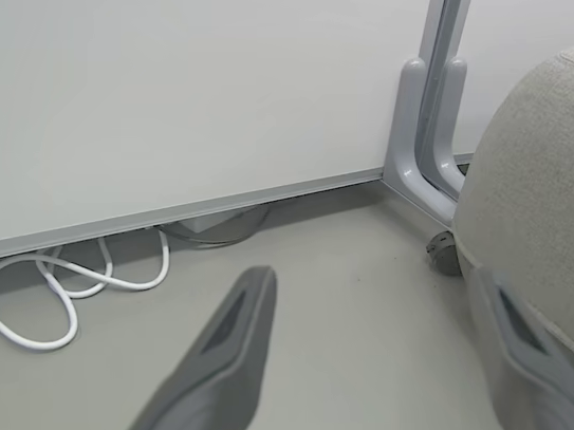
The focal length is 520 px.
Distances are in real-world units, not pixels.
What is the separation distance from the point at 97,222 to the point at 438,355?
0.398m

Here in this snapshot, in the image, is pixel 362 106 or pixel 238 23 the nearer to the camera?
pixel 238 23

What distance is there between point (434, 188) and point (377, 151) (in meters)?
0.098

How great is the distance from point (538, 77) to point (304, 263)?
366 mm

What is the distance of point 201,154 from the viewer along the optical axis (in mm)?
613

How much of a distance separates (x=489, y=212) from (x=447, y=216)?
206 mm

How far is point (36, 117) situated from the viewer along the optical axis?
0.519m

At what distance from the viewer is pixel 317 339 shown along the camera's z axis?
571 mm

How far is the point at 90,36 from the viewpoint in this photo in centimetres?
50.2

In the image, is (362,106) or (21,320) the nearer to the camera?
(21,320)

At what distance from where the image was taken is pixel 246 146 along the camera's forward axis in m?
0.634

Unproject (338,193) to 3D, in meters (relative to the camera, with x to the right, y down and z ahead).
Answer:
(0.084, -0.034, 0.833)

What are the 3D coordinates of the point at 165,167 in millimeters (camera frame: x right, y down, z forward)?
(-129, -51, 603)

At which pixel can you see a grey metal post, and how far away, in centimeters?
(433, 94), 73.0 centimeters

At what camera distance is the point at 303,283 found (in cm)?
64.8

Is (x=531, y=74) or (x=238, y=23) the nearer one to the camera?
(x=531, y=74)

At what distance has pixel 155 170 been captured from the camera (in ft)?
1.968

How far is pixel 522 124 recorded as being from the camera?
0.439 metres

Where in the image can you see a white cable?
(65,287)
